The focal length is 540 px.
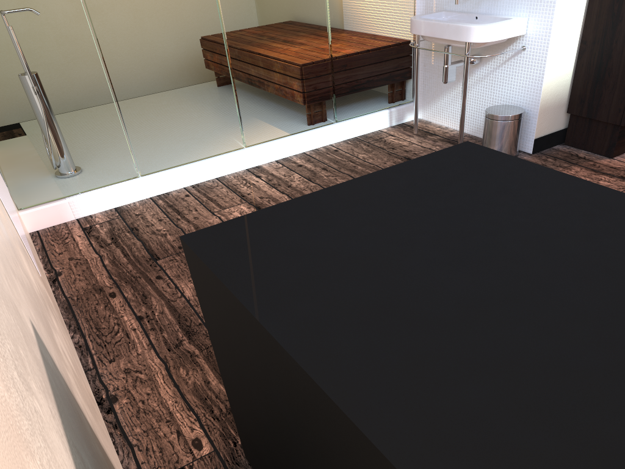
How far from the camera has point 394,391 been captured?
27.6 inches

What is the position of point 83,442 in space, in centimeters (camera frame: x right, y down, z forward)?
(-40, 32, 94)

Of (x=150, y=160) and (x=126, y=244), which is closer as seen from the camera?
(x=126, y=244)

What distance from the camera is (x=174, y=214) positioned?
2988mm

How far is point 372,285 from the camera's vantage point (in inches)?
35.3

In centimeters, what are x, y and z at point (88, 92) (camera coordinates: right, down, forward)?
(-116, -85, 280)

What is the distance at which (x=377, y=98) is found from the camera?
379 cm

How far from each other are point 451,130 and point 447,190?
9.10ft

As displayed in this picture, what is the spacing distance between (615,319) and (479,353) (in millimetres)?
213

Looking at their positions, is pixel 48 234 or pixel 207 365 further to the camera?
pixel 48 234

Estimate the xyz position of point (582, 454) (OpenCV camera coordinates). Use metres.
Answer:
(0.30, 0.22, 0.60)

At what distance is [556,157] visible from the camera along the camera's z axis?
322cm

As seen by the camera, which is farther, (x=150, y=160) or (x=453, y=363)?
(x=150, y=160)

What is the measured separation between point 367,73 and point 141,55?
1514 millimetres

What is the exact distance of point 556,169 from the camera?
307cm

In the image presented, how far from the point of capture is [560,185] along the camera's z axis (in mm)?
1149

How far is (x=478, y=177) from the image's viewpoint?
1221 millimetres

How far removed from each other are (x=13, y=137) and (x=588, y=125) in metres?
3.16

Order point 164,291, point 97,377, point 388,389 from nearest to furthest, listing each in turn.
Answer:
point 388,389, point 97,377, point 164,291

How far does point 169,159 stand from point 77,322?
1.30 metres

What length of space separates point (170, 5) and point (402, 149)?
1.62 meters

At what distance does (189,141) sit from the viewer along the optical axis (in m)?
3.20

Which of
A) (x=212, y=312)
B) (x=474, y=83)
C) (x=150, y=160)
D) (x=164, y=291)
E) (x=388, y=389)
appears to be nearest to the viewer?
(x=388, y=389)
